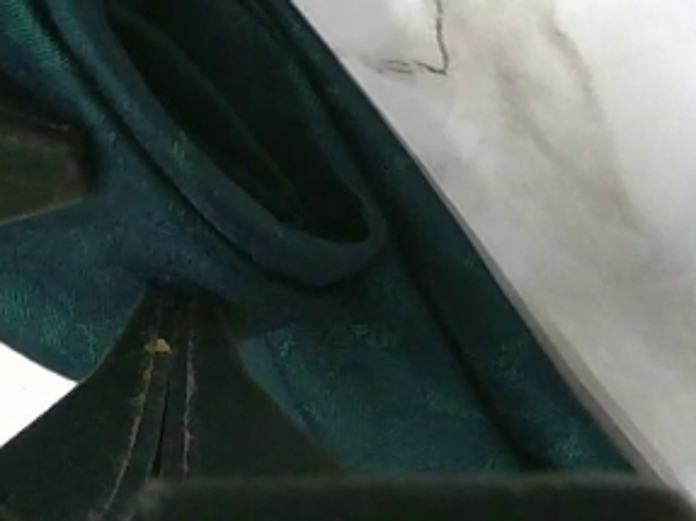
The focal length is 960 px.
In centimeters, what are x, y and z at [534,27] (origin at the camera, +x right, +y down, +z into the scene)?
(2.5, -3.1, 12.8)

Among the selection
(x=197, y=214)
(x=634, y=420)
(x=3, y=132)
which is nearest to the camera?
(x=3, y=132)

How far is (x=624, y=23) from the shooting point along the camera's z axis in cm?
12.3

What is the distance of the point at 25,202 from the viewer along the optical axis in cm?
11.8

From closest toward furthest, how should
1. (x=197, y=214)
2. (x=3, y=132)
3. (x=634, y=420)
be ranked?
1. (x=3, y=132)
2. (x=197, y=214)
3. (x=634, y=420)

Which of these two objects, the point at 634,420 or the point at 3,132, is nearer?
the point at 3,132

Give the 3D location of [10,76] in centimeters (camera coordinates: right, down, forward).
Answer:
(-4.3, -2.4, 11.6)

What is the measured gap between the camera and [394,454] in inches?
6.43

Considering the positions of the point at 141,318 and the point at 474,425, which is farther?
the point at 474,425

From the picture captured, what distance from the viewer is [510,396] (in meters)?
0.155

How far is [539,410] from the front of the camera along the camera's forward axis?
0.505 ft

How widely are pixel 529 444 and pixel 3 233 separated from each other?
0.288ft

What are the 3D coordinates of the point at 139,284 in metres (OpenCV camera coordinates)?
(-0.030, 0.003, 0.135)

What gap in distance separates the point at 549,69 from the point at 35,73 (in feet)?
0.223

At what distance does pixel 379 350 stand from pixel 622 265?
1.50 inches

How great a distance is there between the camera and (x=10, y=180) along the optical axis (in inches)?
4.49

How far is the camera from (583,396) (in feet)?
0.506

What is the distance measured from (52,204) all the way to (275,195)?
0.115ft

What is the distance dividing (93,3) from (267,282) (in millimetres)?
46

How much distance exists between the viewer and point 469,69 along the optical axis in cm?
13.5

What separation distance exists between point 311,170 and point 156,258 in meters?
0.028

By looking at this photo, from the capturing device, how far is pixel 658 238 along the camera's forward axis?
0.136 m

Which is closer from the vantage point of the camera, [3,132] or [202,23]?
[3,132]
